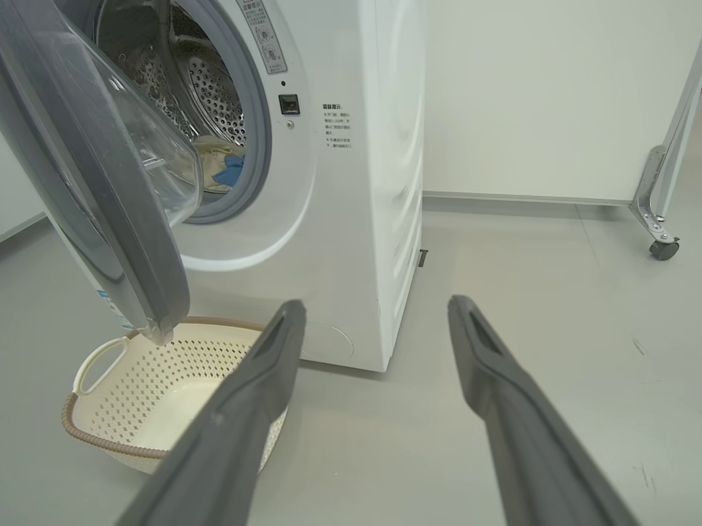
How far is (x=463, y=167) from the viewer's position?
3.396 ft

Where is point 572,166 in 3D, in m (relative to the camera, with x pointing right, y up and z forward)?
(0.619, 0.271, 0.964)

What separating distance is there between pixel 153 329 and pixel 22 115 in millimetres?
186

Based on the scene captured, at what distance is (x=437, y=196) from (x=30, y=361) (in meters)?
1.094

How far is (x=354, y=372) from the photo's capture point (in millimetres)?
678

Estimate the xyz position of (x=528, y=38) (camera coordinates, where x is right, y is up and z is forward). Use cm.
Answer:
(42.1, 53.6, 82.2)

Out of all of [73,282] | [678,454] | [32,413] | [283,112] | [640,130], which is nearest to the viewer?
[283,112]

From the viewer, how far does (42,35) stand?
8.18 inches

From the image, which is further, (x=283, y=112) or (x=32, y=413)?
(x=32, y=413)

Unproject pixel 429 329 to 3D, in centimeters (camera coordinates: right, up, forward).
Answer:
(16.3, -13.8, 74.6)

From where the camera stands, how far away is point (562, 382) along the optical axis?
0.616 meters

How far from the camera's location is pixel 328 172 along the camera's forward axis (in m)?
0.434

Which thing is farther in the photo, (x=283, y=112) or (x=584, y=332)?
(x=584, y=332)

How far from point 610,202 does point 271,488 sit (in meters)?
1.114

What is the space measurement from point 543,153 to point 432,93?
35.1 centimetres

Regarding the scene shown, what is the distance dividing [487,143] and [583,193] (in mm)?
325

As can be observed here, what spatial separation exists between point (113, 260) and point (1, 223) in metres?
1.321

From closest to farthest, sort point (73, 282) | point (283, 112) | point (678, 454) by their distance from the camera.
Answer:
1. point (283, 112)
2. point (678, 454)
3. point (73, 282)

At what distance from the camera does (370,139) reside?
1.312ft

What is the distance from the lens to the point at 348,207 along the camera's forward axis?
0.455m

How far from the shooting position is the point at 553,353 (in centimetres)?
66.8

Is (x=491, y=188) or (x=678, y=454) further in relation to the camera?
(x=491, y=188)

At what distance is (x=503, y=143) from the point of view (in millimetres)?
972
